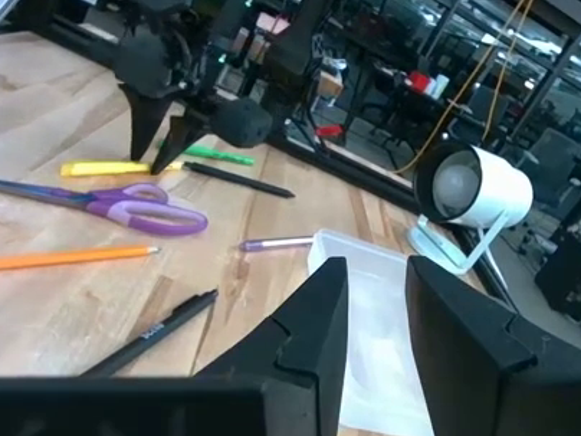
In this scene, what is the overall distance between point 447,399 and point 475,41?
4.66 m

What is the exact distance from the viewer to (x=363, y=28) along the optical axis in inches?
164.02

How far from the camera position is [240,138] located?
1.444 ft

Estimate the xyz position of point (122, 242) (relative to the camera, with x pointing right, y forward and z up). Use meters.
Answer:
(-0.131, 0.387, -0.019)

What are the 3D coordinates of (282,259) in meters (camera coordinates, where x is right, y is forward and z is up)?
(-0.006, 0.472, -0.041)

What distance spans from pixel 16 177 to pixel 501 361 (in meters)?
0.42

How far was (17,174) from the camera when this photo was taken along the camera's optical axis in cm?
40.5

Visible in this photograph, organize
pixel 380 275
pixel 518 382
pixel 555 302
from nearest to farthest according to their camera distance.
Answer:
pixel 518 382 < pixel 380 275 < pixel 555 302

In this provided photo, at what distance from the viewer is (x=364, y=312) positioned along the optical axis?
0.45 meters

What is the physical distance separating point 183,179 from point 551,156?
174.73 inches

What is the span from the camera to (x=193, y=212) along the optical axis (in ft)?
1.48

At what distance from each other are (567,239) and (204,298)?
363.1cm

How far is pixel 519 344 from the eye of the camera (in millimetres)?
64

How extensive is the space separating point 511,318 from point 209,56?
41.4 cm

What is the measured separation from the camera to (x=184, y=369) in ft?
0.99

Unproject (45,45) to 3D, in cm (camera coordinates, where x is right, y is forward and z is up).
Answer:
(-34.6, 69.7, 24.6)

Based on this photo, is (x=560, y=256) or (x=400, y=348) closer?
(x=400, y=348)

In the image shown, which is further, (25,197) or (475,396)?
(25,197)

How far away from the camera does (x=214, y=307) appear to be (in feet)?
1.20

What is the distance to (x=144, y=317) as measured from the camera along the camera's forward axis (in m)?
0.33

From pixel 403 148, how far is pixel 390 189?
133.70 inches

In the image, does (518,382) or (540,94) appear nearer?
(518,382)

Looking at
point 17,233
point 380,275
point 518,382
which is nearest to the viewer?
point 518,382
